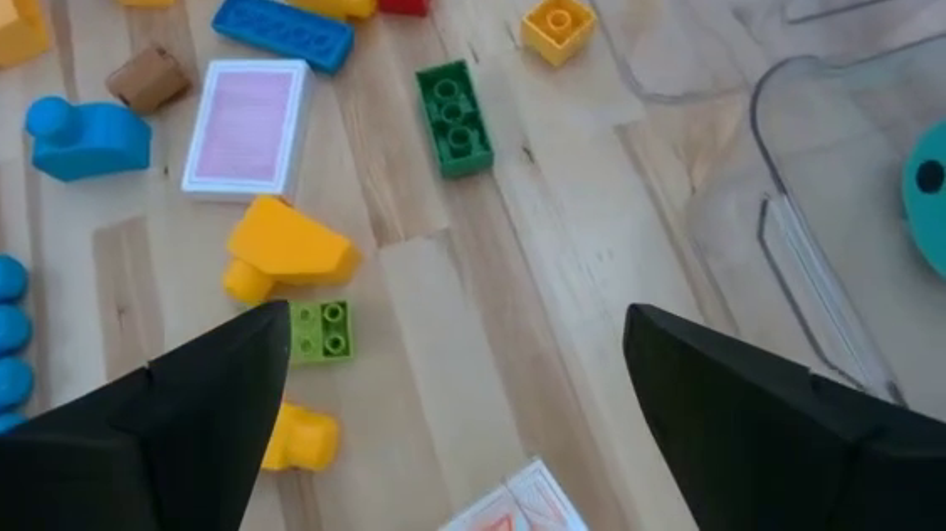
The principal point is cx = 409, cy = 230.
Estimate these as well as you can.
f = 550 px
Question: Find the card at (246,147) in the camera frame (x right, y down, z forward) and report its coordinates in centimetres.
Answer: (-10.0, -5.1, 33.3)

